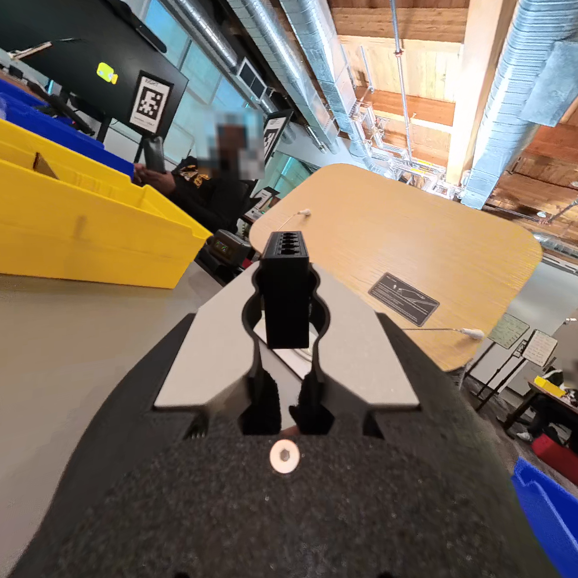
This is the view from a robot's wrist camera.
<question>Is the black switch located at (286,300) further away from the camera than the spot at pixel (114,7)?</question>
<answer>no</answer>
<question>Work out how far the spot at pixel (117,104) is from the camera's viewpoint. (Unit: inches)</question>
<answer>roughly 113.9 inches</answer>
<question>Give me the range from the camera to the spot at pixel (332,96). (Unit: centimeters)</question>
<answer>roughly 370.0 centimeters</answer>
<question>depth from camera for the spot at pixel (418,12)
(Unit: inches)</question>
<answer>roughly 101.0 inches</answer>
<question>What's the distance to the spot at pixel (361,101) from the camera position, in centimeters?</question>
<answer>roughly 394.3 centimeters</answer>
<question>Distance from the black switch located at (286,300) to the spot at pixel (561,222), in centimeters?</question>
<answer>roughly 617.3 centimeters</answer>
